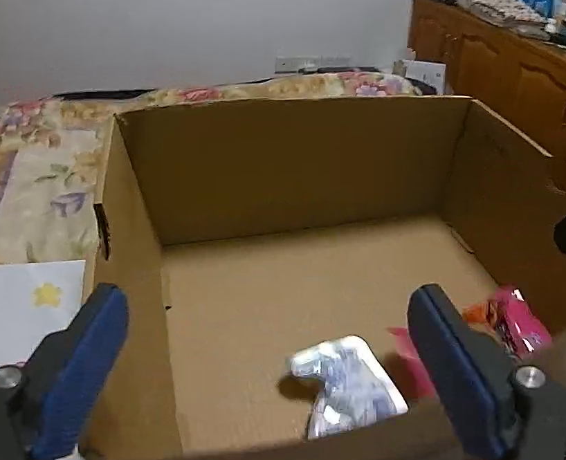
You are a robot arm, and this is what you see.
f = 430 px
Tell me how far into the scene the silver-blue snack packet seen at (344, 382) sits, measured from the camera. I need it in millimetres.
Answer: 245 millimeters
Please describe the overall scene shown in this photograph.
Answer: An open cardboard box holding a few shiny, crumpled items stands in front of a surface covered with floral fabric. Two dark gripper fingers extend into the view from the lower left and lower right. A plain pale wall and wooden cabinetry are visible in the background.
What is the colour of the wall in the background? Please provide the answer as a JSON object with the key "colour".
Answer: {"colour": "grey"}
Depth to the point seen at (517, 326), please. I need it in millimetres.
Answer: 268 millimeters
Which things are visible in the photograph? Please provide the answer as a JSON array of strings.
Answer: ["open cardboard box", "white and silver crumpled item", "shiny pink and orange item", "gripper fingers", "floral fabric", "white paper with a yellow flower shape", "wooden cabinetry", "wall"]
